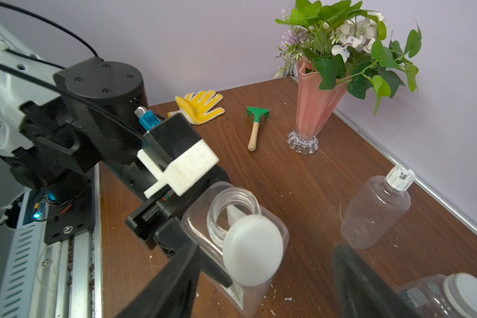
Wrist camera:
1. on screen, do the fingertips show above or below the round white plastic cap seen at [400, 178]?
The fingertips appear below the round white plastic cap seen at [400, 178] in the photo.
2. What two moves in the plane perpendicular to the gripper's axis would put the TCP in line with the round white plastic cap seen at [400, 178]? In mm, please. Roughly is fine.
Move 218 mm right and 100 mm down.
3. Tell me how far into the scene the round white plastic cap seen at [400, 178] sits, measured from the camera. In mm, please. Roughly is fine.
Maybe 312 mm.
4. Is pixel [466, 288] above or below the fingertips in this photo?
Pixel [466, 288] appears below the fingertips in the photo.
